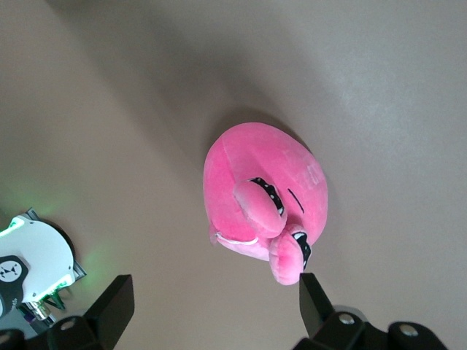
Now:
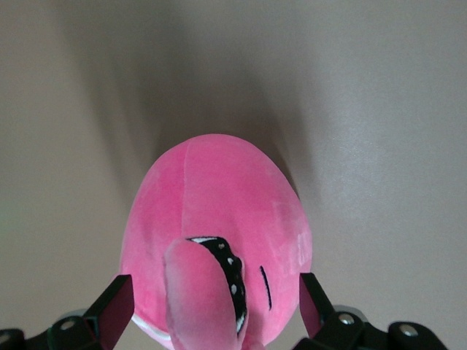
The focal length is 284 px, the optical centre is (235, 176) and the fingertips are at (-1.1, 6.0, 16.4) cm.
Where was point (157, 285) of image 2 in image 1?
[235, 218]
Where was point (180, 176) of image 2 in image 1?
[225, 157]
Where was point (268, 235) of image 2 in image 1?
[286, 170]
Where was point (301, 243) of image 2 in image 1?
[312, 170]
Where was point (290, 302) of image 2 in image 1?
[316, 207]
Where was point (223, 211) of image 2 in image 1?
[255, 166]
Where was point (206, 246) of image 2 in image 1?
[251, 181]
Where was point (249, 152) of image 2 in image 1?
[260, 128]
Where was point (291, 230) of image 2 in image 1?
[300, 164]
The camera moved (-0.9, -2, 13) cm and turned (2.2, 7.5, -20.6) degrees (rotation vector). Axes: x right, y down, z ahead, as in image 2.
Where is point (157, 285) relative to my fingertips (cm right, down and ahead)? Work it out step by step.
Same point in image 1: (235, 218)
Lens distortion: small
Without the rotation = (235, 218) rotated by (-2.2, -7.5, 20.6) degrees = (181, 220)
Parallax in y = 220 - 285 = -65 px
Pixels from centre = 220 - 176 = 44 px
Depth = (focal length · move down - pixels from centre · move ahead) / parallax = (284 · (-2) - 44 · 13) / (-65) = (-568 - 572) / (-65) = -1140 / (-65) = 17.5 cm
Right of the camera = (x - centre x) · depth / focal length = (157 - 235) · 17.5 / 284 = -4.8 cm
Down from the camera = (y - centre y) · depth / focal length = (285 - 176) · 17.5 / 284 = 6.7 cm
From the fingertips = (right, down, depth) - fingertips = (-4.8, 6.7, 17.5) - (-1.1, 6.0, 16.4) = (-3.7, 0.7, 1.1) cm
If I closed now, would that point be between the fingertips? maybe
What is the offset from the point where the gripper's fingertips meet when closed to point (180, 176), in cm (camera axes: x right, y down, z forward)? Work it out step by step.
Same point in image 1: (225, 157)
Lens distortion: small
Without the rotation = (225, 157) rotated by (-2.2, -7.5, 20.6) degrees = (194, 159)
Parallax in y = 159 - 176 = -17 px
Pixels from centre = 159 - 176 = -17 px
Depth = (focal length · move down - pixels from centre · move ahead) / parallax = (284 · (-2) - (-17) · 13) / (-17) = (-568 - (-221)) / (-17) = -347 / (-17) = 20.4 cm
Right of the camera = (x - centre x) · depth / focal length = (180 - 235) · 20.4 / 284 = -4.0 cm
Down from the camera = (y - centre y) · depth / focal length = (176 - 176) · 20.4 / 284 = 0.0 cm
From the fingertips = (right, down, depth) - fingertips = (-4.0, 0.0, 20.4) - (-1.1, 6.0, 16.4) = (-2.9, -6.0, 4.0) cm
If I closed now, would that point be between the fingertips? no
